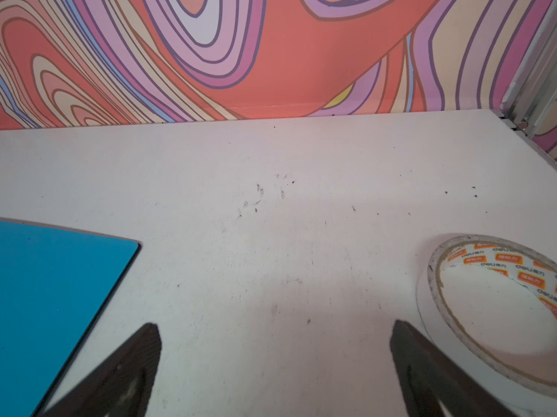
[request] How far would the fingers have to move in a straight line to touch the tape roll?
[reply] about 6.9 inches
